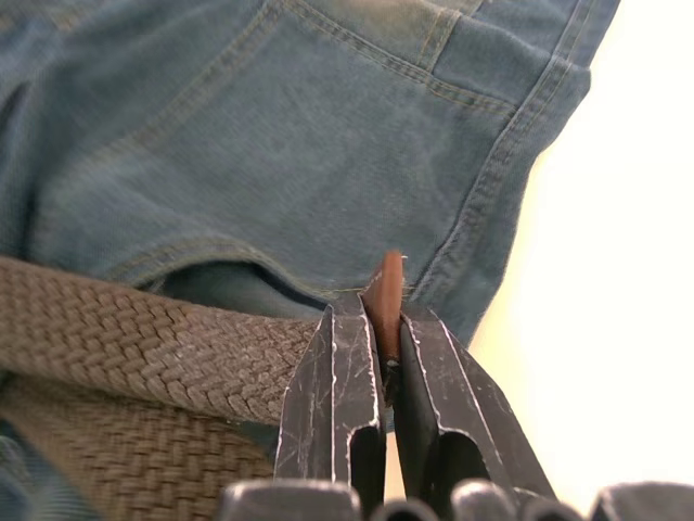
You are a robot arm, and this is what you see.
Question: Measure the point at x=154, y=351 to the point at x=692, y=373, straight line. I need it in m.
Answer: ~0.230 meters

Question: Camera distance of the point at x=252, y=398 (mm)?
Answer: The point at x=252, y=398 sits about 105 millimeters away.

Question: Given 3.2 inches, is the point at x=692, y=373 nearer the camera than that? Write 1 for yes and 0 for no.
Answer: 0

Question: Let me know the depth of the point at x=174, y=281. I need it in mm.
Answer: About 157 millimeters.

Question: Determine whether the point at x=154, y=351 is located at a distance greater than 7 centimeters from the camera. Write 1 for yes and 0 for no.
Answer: 1

